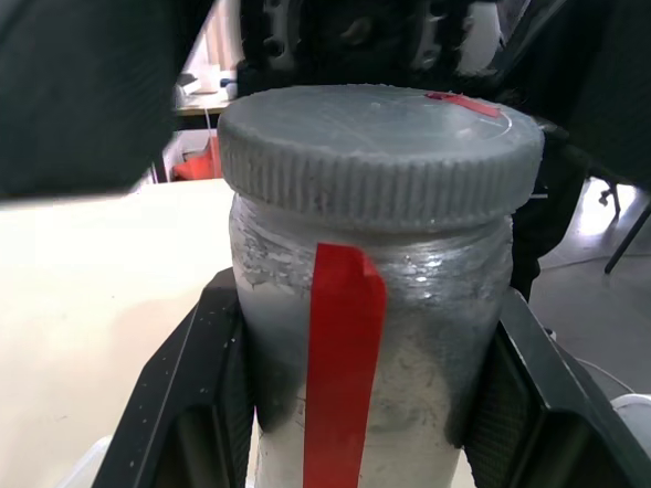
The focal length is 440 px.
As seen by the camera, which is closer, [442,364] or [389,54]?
[442,364]

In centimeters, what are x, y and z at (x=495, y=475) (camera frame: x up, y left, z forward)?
(-3.6, -2.6, 6.7)

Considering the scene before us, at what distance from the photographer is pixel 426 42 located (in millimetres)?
89

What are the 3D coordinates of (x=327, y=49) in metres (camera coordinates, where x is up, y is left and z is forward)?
(0.041, 0.000, 0.091)

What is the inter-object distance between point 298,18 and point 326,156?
0.174 feet

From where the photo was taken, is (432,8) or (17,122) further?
(432,8)

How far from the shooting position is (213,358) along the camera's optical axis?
0.205 ft

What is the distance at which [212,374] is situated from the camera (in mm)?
60

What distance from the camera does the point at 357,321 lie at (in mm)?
59

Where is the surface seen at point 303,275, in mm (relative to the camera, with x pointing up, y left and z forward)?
(-4, 3, 59)

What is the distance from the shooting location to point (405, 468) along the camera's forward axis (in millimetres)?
72

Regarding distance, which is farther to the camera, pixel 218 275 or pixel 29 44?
pixel 218 275

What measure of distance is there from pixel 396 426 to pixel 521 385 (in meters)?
0.019

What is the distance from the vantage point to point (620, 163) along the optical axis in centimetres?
6.2

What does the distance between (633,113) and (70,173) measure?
0.253ft

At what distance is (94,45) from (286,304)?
40 millimetres

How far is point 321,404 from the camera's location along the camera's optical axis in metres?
0.065

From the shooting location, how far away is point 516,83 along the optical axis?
85 mm

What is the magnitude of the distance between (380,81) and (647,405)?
0.424m

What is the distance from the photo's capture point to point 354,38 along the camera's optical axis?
90 millimetres
